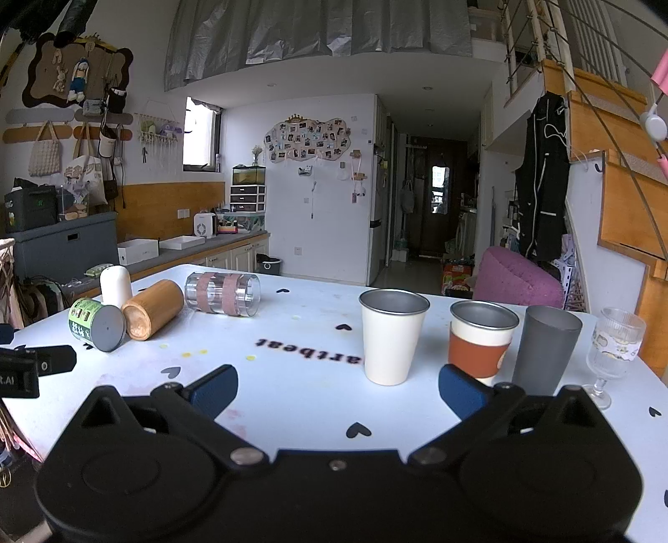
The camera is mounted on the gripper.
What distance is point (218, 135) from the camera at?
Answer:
Approximately 116.4 inches.
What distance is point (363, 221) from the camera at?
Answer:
Approximately 113.0 inches.
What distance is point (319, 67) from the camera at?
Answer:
Approximately 74.4 inches.
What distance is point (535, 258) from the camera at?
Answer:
Approximately 41.5 inches.
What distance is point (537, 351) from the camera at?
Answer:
Approximately 11.4 inches.
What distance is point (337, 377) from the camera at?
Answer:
Approximately 15.1 inches.
